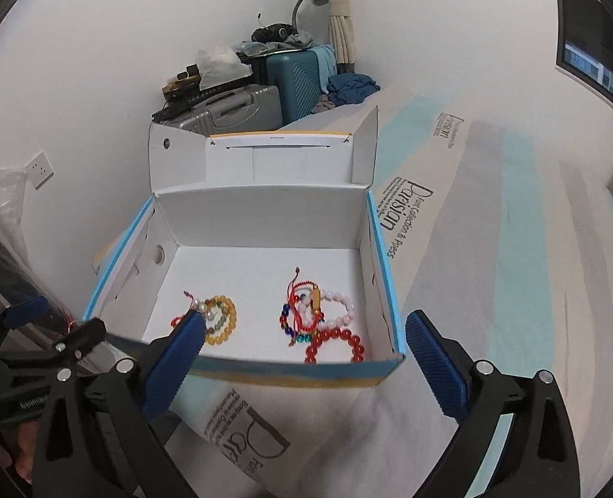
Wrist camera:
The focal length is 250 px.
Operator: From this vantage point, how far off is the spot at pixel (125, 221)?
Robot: Approx. 80.2 centimeters
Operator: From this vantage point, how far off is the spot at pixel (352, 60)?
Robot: Approx. 93.3 centimeters
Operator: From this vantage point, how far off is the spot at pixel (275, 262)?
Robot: Approx. 40.0 centimeters
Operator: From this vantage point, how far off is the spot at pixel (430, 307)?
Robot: Approx. 33.1 centimeters
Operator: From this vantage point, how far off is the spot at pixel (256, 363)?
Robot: Approx. 19.0 centimeters
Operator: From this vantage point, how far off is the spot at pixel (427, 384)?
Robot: Approx. 25.6 centimeters
